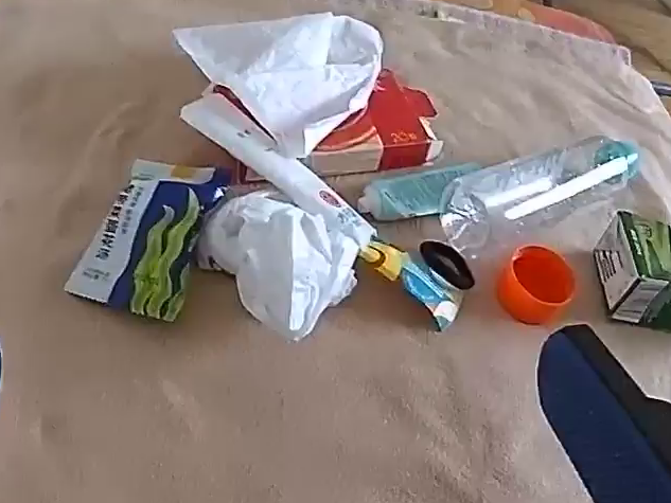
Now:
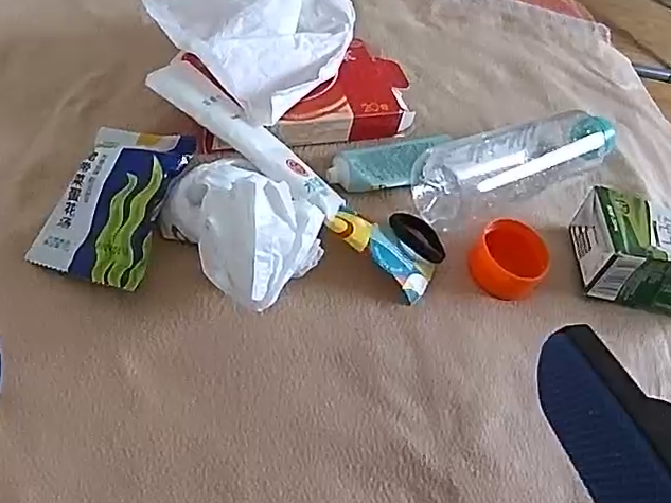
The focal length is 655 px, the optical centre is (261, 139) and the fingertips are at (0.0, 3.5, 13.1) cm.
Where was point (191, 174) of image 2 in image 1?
[227, 206]
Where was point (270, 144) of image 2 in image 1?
[303, 176]
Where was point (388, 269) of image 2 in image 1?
[419, 297]
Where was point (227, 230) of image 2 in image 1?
[265, 262]
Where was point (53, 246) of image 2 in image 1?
[92, 277]
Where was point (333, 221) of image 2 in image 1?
[366, 251]
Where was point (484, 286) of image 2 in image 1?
[513, 311]
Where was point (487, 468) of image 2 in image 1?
[517, 488]
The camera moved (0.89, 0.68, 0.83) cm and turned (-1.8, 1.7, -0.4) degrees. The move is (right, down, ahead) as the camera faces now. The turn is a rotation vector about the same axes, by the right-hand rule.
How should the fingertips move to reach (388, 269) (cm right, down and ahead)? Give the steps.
In image 1: (419, 297)
Lens distortion: too large to triangulate
Estimated depth ≈ 33.9 cm
Right of the camera ≈ 6.8 cm
Down from the camera ≈ 6.9 cm
Offset = (right, down, depth) - fingertips = (6.8, 6.9, 33.9) - (0.0, 3.5, 13.1) = (6.8, 3.4, 20.8) cm
Is that point where the fingertips would close? no
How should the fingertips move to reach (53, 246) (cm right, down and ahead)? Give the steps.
In image 1: (92, 277)
Lens distortion: too large to triangulate
Estimated depth ≈ 32.8 cm
Right of the camera ≈ -10.9 cm
Down from the camera ≈ 5.6 cm
Offset = (right, down, depth) - fingertips = (-10.9, 5.6, 32.8) - (0.0, 3.5, 13.1) = (-10.9, 2.1, 19.7) cm
Is that point where the fingertips would close? no
